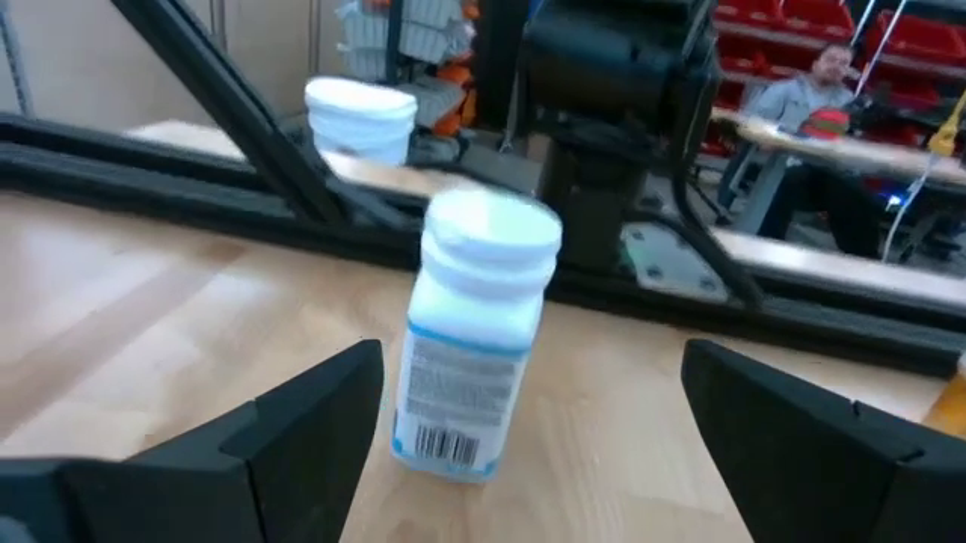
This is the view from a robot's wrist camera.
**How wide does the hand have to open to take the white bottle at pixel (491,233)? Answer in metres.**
0.034

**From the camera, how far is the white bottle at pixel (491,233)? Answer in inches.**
4.9

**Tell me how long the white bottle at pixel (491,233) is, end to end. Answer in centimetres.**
8.9

